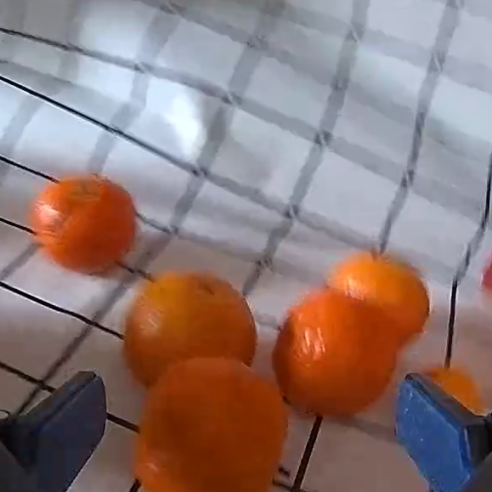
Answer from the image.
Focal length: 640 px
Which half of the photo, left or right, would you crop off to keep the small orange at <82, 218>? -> right
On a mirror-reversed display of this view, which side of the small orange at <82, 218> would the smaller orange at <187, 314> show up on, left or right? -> left
